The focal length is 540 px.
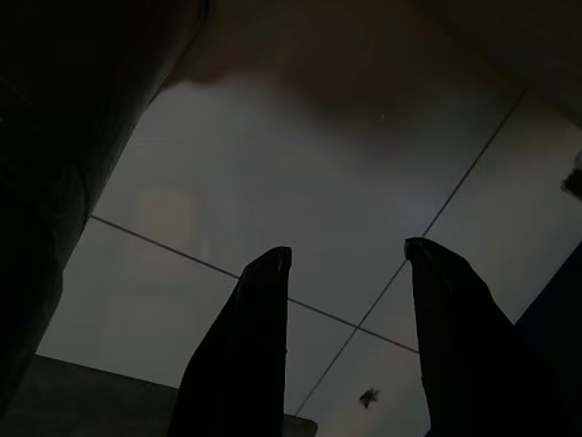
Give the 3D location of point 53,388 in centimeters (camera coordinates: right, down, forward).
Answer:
(-33.3, 23.8, 78.0)

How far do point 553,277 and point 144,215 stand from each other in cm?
60.6

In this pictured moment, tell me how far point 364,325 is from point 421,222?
7.16 inches

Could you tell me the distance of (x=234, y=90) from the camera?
0.624m

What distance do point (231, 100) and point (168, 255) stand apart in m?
0.229

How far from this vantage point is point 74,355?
2.505ft

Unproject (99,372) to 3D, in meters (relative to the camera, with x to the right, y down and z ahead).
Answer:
(-0.270, 0.217, 0.784)

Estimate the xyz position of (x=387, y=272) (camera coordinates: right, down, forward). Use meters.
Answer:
(0.141, 0.077, 0.785)

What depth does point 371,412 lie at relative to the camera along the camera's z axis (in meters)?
0.888

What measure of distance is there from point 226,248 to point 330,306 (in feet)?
0.597

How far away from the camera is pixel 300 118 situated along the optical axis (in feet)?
2.148

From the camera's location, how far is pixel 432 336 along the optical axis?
0.095 metres

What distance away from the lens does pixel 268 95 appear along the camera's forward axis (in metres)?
0.634

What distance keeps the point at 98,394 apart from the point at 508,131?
68.5cm

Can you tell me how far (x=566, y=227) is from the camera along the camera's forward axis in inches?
31.22

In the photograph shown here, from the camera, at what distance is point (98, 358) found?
77.2 centimetres

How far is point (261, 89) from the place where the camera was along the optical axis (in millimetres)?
628
